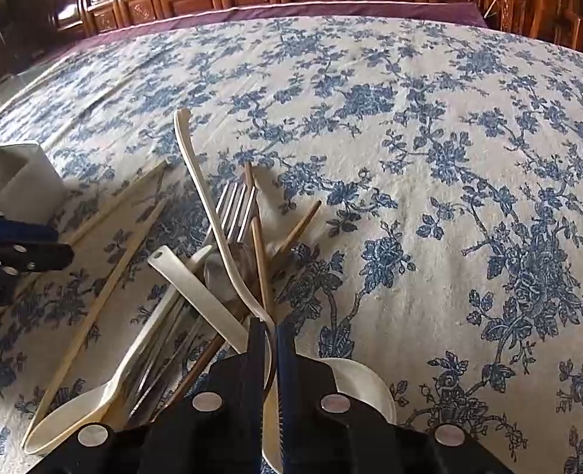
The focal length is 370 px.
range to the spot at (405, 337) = 0.167 metres.
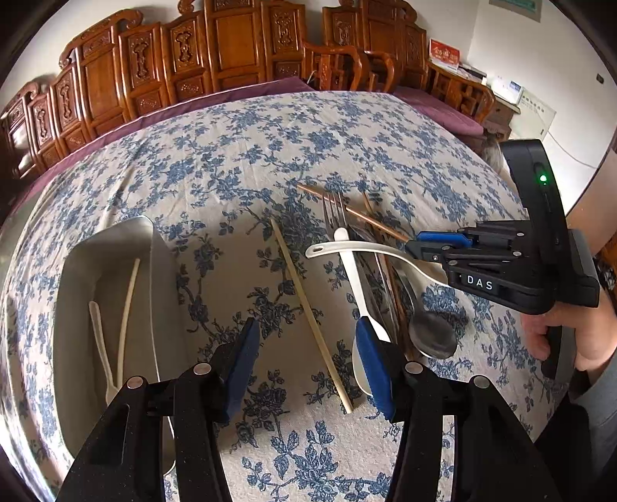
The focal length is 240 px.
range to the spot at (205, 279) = 0.205 metres.
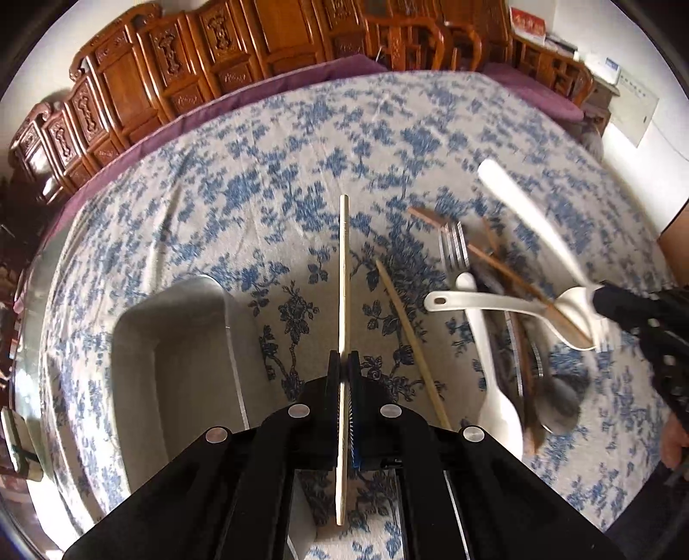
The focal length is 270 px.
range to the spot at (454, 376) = 0.171 metres.
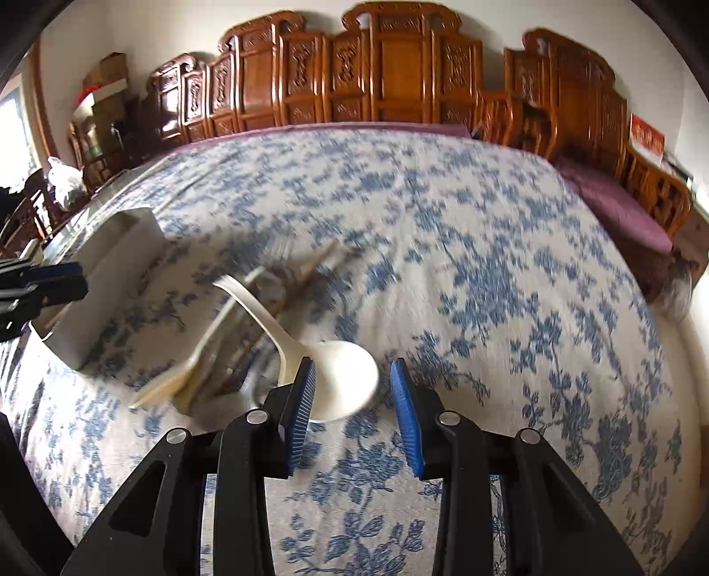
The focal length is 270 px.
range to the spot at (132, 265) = 0.230 metres.
